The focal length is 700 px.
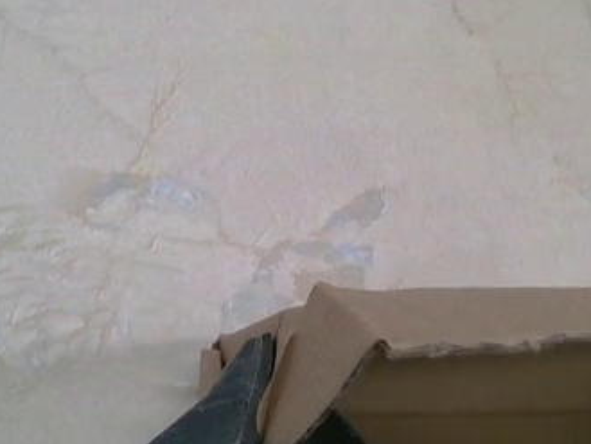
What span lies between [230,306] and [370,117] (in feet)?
0.38

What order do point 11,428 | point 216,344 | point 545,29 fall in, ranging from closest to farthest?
point 11,428
point 216,344
point 545,29

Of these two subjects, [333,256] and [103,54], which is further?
[103,54]

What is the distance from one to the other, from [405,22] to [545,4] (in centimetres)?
9.5

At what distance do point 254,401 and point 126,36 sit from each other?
0.765ft

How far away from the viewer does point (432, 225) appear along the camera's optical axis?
0.29 m

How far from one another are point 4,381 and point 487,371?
0.534 ft

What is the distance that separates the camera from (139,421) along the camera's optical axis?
225 millimetres

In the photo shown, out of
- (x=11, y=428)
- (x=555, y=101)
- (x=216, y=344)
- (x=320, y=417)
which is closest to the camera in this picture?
(x=320, y=417)

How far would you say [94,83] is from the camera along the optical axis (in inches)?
11.37

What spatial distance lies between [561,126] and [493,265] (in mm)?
97

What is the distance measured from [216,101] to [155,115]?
0.090 ft

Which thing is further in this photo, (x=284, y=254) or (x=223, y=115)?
(x=223, y=115)

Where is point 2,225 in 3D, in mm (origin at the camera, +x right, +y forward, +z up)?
(-102, 248, -1)

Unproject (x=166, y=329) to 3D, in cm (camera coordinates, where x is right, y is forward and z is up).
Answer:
(-4.5, 24.3, -3.7)

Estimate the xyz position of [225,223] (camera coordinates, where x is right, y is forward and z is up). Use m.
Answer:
(-0.027, 0.270, -0.001)

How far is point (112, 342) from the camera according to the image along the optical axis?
0.774ft

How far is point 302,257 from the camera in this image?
0.27 meters

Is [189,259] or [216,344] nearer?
[216,344]

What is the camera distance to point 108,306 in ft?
0.79

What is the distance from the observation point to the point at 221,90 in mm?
303

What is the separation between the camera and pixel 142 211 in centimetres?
26.4

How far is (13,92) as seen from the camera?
0.28 m
